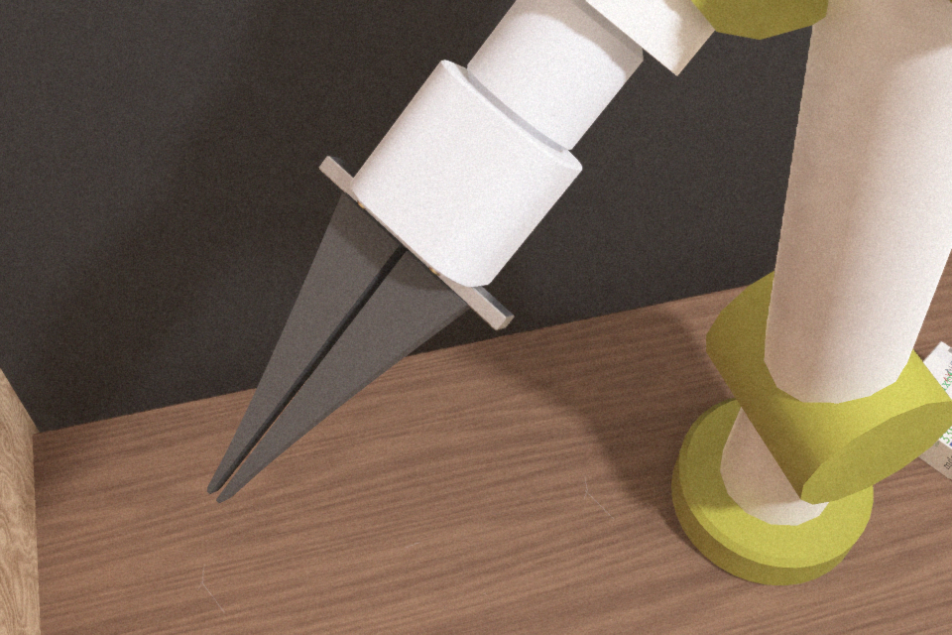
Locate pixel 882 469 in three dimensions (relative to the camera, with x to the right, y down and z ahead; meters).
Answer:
(0.212, 0.079, 0.582)

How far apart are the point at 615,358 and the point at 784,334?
0.250 metres

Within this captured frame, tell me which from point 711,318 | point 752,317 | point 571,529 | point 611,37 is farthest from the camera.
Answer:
point 711,318

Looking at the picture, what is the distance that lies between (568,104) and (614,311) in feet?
1.784

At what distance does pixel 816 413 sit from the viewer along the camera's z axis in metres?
0.539

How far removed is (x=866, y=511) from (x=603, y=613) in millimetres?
167

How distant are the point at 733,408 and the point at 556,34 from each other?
402 mm

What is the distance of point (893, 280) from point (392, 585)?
13.95 inches

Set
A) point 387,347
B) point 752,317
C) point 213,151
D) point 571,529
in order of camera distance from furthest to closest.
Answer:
point 571,529
point 213,151
point 752,317
point 387,347

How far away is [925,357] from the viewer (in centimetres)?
76.5

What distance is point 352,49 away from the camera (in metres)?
0.606

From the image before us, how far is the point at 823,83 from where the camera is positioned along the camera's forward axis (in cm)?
37.9

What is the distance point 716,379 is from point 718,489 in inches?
4.21

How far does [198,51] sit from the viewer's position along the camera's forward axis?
58.0cm

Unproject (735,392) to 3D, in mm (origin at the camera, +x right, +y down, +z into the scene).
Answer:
(138, 40, 594)

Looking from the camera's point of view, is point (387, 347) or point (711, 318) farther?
point (711, 318)

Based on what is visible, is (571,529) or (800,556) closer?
(800,556)

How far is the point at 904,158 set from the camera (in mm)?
378

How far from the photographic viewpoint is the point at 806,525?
0.653 m

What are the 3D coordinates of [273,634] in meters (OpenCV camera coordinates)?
(-0.117, 0.183, 0.645)

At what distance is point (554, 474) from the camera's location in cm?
70.7

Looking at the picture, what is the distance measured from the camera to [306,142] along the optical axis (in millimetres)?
653

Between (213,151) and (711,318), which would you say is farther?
(711,318)
